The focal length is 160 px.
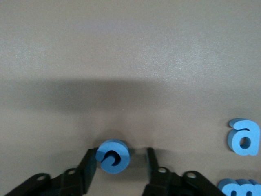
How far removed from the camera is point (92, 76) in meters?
0.14

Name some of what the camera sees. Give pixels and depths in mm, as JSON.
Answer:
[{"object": "blue letter", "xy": [113, 156], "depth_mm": 144}]

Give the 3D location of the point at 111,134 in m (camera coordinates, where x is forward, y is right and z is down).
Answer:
(0.151, -0.019, 0.034)

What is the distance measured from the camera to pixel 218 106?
0.14m

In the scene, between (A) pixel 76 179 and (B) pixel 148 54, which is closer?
(A) pixel 76 179

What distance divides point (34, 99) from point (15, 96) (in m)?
0.02

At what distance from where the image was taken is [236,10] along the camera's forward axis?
0.13 meters

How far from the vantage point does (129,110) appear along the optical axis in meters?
0.15

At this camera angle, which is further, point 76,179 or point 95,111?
point 95,111

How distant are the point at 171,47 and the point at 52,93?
0.12m

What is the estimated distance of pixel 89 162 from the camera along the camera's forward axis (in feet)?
0.44

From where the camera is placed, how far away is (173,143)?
149mm

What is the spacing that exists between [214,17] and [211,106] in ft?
0.25

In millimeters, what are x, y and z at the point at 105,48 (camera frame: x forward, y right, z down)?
(142, -23, -45)

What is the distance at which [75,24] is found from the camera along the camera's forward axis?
14.1 cm

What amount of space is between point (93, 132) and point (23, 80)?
0.08 metres

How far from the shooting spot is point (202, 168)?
15.0 centimetres
